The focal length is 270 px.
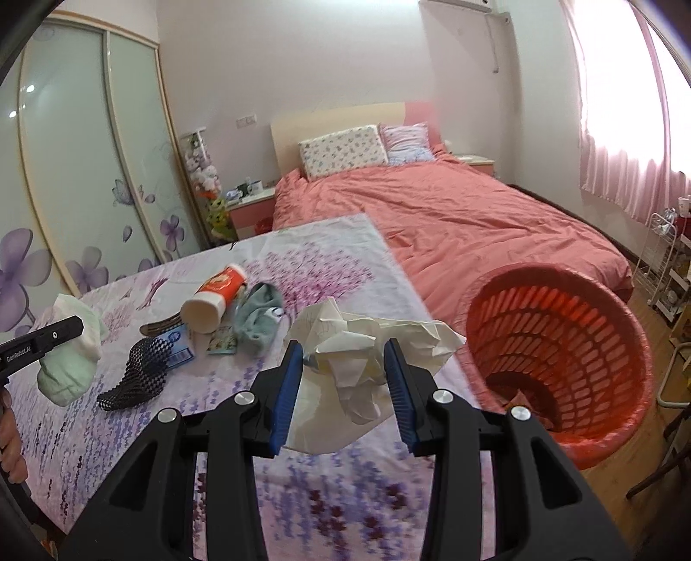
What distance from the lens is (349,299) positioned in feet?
0.985

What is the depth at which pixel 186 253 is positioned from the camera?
6.138ft

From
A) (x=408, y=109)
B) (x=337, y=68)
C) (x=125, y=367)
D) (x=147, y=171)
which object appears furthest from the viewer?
(x=408, y=109)

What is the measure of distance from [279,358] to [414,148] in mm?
2195

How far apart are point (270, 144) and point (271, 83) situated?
564 millimetres

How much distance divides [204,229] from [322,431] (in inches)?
101.35

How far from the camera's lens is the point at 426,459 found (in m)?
0.143

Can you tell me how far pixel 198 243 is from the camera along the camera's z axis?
212.7cm

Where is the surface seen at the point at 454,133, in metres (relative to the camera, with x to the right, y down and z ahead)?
(1.085, -1.468, 2.189)

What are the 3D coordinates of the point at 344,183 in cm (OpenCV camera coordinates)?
(0.1, -65.5, 169.5)

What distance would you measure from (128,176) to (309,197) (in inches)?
47.98

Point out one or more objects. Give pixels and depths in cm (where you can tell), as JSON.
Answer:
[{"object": "coral duvet", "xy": [475, 216], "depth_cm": 102.9}, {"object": "red plastic basket", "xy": [562, 345], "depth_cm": 30.8}, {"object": "orange paper cup", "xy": [214, 298], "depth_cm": 25.3}, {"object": "wire rack", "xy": [665, 276]}, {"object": "crumpled white paper", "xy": [359, 345], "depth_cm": 10.5}, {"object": "grey sock", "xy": [259, 319], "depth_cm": 26.9}]

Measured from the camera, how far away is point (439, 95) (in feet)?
6.432

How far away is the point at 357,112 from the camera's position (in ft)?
6.269

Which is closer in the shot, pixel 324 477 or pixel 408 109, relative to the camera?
pixel 324 477

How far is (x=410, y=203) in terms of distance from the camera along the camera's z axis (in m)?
1.243

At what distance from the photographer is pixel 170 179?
1710mm

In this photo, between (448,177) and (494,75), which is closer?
(448,177)
